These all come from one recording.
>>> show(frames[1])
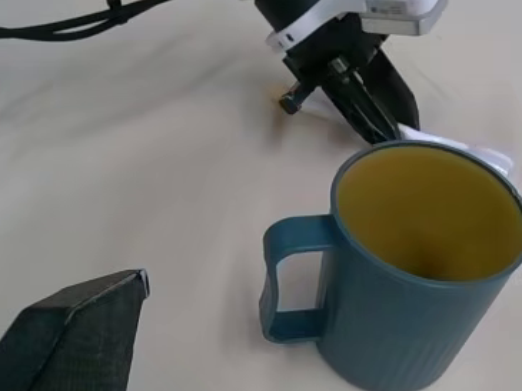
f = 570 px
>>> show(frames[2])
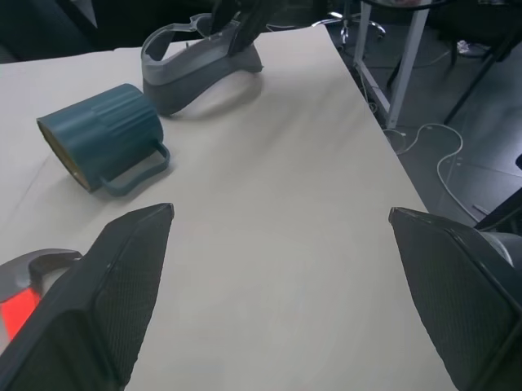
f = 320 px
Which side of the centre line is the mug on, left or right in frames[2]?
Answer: left
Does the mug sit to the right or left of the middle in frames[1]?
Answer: right
